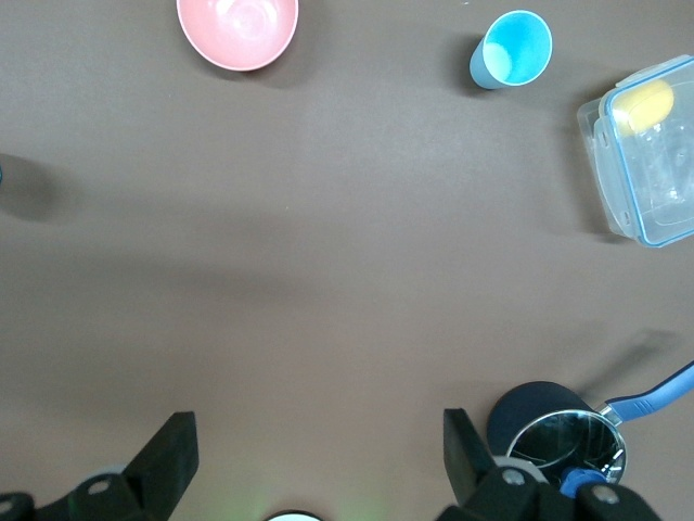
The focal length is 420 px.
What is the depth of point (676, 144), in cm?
51.3
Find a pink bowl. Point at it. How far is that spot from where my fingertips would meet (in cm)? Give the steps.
Where the fingertips would meet: pixel (321, 415), depth ~ 16.4 cm
Pink bowl: pixel (242, 35), depth ~ 51.2 cm
Forward = object depth - fingertip depth = 51.2 - 16.4 = 34.8 cm
Right of the fingertips ~ -12.1 cm
Down from the fingertips ~ -33.8 cm
Straight-line distance = sqrt(forward**2 + right**2 + down**2) = sqrt(34.8**2 + (-12.1)**2 + (-33.8)**2) = 50.0 cm
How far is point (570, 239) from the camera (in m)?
0.588
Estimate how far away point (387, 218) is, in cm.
57.5
